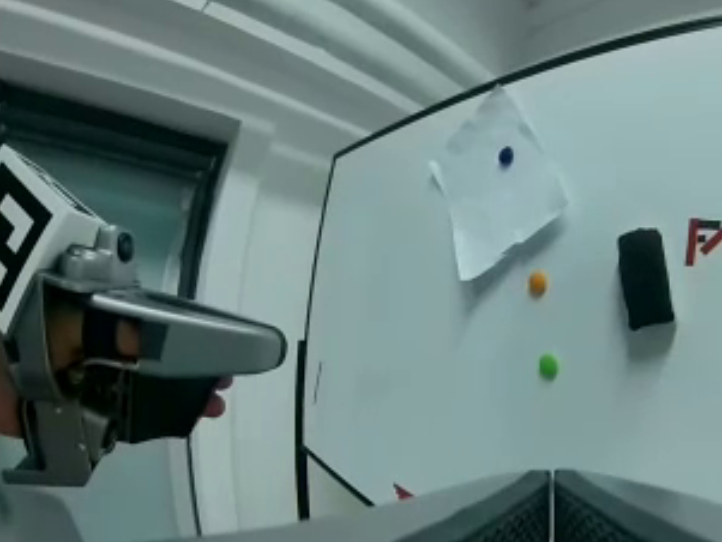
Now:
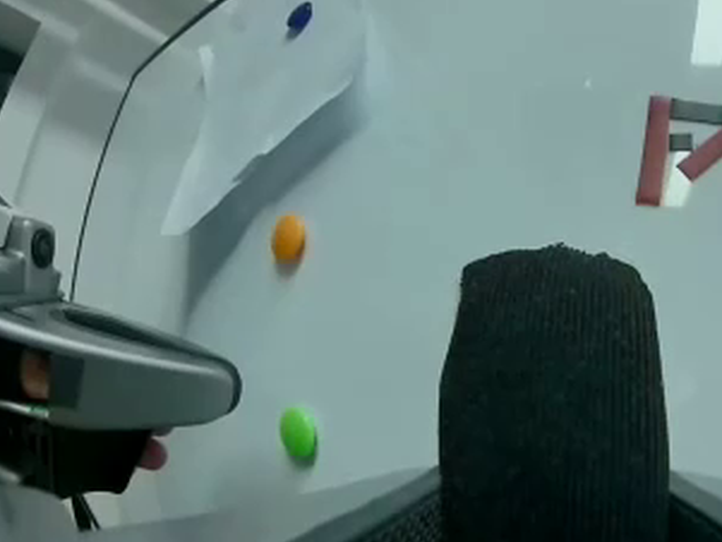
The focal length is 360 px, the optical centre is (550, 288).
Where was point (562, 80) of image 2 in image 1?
[656, 211]
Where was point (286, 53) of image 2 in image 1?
[504, 178]
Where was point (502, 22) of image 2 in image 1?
[626, 178]
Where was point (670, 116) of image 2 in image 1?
[699, 227]
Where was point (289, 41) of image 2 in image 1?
[503, 170]
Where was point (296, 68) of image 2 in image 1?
[517, 190]
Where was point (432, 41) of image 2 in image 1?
[594, 186]
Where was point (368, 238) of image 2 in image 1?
[580, 280]
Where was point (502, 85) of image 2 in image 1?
[631, 213]
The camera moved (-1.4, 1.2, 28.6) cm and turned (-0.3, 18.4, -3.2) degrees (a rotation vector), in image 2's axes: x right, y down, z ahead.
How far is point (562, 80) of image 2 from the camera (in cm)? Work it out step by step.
Match in image 1: (656, 211)
Lens distortion: too large to triangulate
Estimated depth ~ 17.2 cm
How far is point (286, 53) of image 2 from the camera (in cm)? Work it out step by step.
Match in image 1: (504, 178)
Lens distortion: too large to triangulate
Estimated depth ~ 24.0 cm
